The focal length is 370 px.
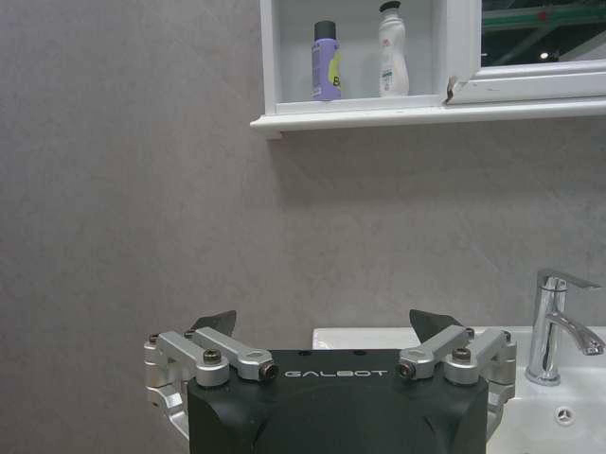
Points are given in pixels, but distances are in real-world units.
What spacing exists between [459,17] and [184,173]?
1.702 ft

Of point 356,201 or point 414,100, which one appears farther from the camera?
point 356,201

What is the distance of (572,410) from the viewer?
21.96 inches

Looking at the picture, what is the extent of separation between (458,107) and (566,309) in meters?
0.428

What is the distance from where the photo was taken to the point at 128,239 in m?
0.723

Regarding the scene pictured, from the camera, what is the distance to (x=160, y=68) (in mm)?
677

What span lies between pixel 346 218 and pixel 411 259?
0.460ft

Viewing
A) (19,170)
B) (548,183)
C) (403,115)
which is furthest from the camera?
(19,170)

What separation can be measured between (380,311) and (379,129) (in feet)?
1.094

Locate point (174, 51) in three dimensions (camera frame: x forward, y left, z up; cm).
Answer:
(67.2, 23.6, 32.7)

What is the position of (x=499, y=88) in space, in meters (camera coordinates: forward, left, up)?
(0.522, -0.277, 0.202)

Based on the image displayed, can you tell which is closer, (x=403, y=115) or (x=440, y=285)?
(x=403, y=115)

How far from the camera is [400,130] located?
2.130 ft

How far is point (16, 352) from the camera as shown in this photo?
774 millimetres

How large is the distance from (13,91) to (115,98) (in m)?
0.204

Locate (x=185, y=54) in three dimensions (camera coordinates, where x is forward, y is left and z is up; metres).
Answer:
(0.671, 0.217, 0.322)

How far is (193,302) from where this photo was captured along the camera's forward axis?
0.728 m

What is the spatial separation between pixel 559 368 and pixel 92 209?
0.905 meters

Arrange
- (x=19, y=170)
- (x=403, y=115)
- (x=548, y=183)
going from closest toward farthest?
(x=403, y=115), (x=548, y=183), (x=19, y=170)

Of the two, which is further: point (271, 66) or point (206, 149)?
point (206, 149)

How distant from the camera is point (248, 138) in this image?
678 mm

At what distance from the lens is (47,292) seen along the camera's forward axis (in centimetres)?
75.1

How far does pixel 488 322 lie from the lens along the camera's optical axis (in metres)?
0.677
